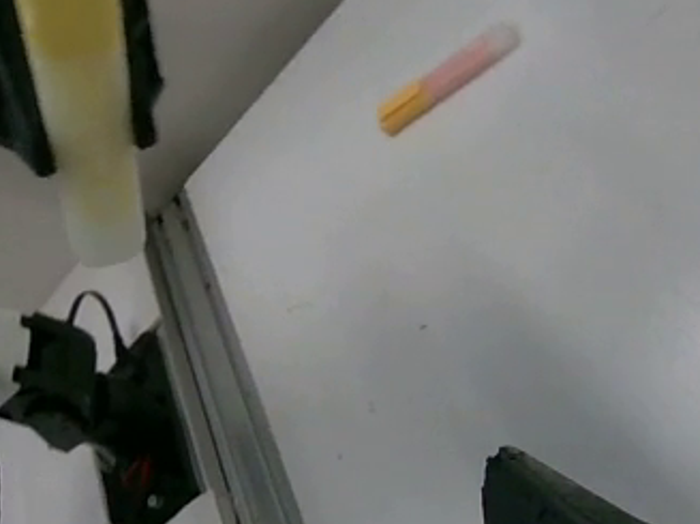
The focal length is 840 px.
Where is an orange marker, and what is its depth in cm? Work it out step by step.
Pixel: (446, 80)
Opposite edges: (380, 124), (515, 30)
Span in pixels = sqrt((515 - 380)^2 + (124 - 30)^2) = 165 px
True span: about 11.7 cm
Depth = focal length * true span / span in pixels = 840 * 11.7 / 165 = 59.6 cm
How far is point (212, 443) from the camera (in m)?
0.674
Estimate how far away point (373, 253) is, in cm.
61.8
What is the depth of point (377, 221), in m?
0.629
